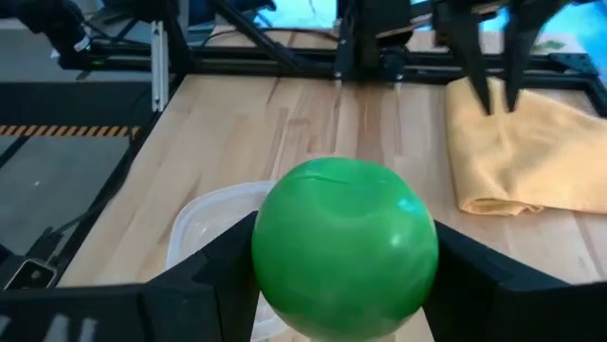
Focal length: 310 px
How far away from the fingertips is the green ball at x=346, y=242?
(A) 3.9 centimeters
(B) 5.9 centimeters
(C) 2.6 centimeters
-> A
